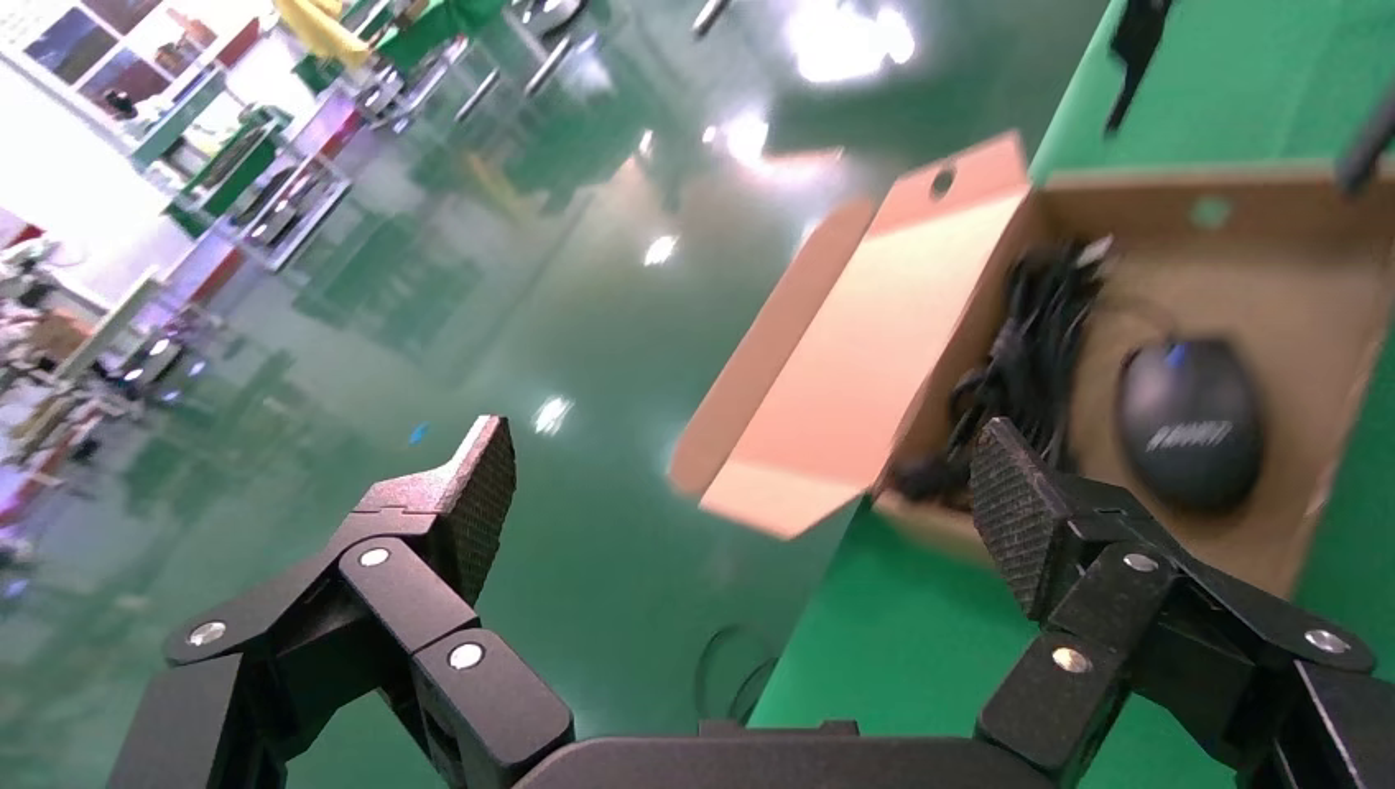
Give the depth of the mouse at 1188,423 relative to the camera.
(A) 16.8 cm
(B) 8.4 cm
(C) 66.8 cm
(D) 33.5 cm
D
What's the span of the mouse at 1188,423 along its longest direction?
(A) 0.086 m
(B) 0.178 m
A
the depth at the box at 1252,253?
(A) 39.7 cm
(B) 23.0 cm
A
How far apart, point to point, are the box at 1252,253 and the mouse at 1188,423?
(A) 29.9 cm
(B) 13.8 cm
B
